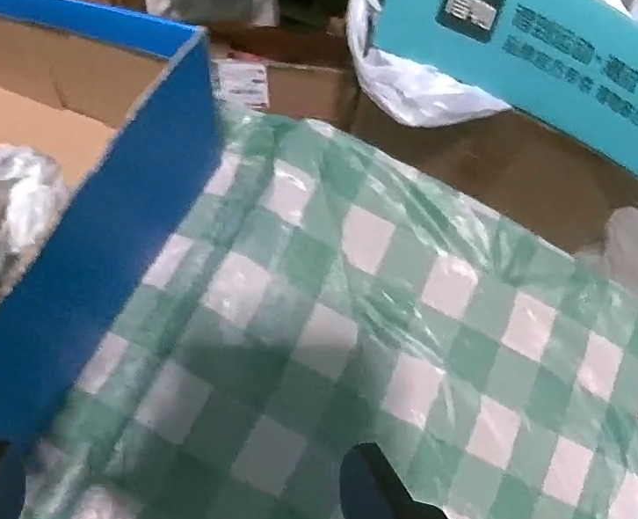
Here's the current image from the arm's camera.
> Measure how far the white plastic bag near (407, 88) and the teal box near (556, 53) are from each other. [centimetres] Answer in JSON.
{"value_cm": 14.6}
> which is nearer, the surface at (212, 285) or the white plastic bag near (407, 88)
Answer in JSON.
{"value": "surface at (212, 285)"}
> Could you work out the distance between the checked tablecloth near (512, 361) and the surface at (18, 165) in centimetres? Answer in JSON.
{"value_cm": 28.9}
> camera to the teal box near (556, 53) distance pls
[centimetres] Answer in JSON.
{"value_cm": 42.9}
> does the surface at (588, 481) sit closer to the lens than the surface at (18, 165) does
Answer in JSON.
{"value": false}
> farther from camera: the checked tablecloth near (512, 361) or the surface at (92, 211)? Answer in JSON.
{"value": "checked tablecloth near (512, 361)"}
